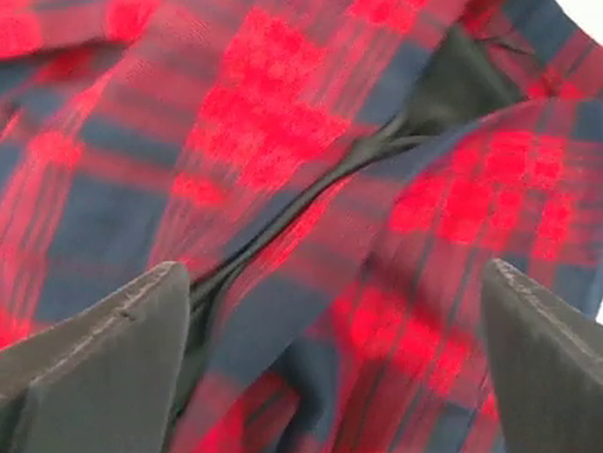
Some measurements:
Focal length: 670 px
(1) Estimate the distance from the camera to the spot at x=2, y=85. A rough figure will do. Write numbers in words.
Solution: Thirty-three centimetres
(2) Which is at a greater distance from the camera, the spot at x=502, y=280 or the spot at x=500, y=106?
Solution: The spot at x=500, y=106
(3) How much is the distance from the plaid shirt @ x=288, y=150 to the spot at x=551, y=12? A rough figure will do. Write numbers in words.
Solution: Seventeen centimetres
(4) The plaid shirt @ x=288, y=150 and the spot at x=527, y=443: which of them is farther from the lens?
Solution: The plaid shirt @ x=288, y=150
